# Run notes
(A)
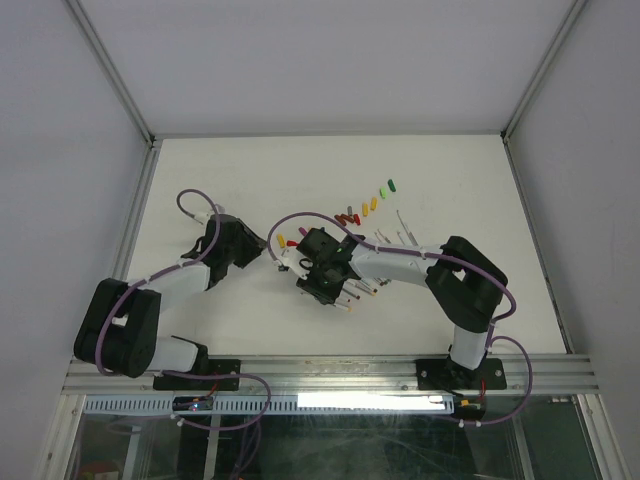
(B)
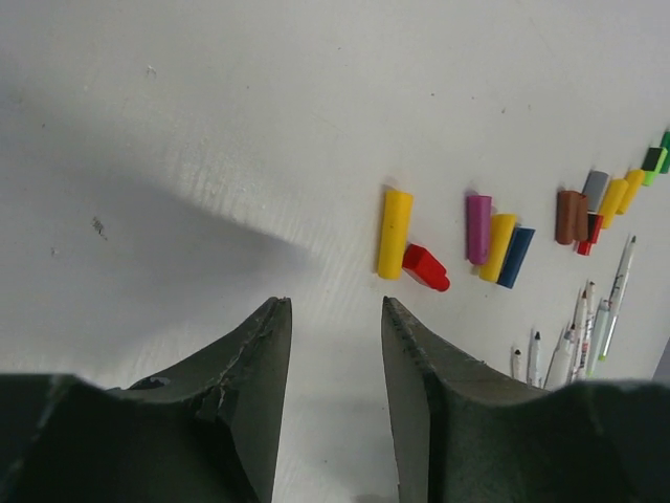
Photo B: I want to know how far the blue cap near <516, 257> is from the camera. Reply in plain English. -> 263 millimeters.
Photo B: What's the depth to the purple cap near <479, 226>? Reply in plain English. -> Around 229 millimeters.
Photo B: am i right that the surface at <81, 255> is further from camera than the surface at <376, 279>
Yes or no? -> No.
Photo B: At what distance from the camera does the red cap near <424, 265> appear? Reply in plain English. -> Roughly 204 millimeters.
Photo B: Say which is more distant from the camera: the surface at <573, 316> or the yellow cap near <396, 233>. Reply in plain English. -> The surface at <573, 316> lies farther out.
